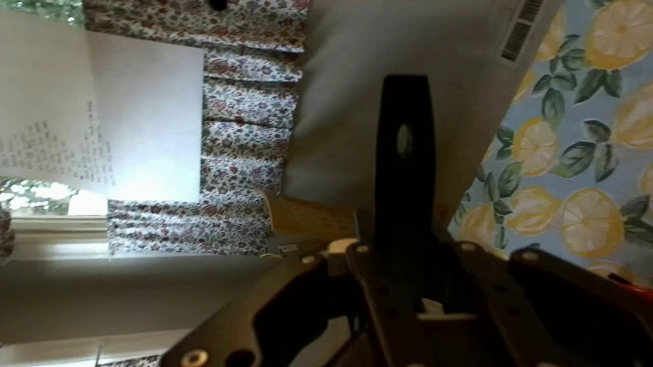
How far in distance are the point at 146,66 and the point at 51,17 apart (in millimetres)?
322

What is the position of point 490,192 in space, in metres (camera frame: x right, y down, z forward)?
(0.259, 0.011, 0.601)

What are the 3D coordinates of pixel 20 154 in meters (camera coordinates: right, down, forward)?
(-1.265, -0.131, 1.535)

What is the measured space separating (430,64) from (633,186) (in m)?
1.53

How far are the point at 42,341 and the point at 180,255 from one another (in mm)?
664

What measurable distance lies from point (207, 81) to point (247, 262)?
105.1cm

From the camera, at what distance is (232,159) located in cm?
175.1

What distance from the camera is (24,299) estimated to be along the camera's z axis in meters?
1.80

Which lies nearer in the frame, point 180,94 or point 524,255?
point 524,255

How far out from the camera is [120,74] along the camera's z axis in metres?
1.46

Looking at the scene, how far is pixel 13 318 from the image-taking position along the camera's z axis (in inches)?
67.54

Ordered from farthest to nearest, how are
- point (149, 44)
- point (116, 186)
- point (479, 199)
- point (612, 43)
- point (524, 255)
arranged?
point (116, 186) > point (149, 44) > point (479, 199) > point (612, 43) > point (524, 255)

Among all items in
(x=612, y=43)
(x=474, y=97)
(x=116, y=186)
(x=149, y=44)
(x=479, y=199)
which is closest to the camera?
(x=612, y=43)

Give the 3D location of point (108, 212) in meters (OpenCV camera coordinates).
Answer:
(-1.023, 0.121, 1.736)

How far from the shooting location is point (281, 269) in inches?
4.53

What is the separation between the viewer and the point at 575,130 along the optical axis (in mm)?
466

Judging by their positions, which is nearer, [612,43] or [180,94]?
[612,43]

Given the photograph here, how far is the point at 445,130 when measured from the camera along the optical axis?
2.03 metres

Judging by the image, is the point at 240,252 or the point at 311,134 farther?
the point at 240,252

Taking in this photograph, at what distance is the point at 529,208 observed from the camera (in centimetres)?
52.9

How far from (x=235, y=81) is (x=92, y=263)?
4.251 ft

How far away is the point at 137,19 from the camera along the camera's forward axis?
1386mm

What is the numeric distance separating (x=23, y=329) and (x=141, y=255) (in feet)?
1.82
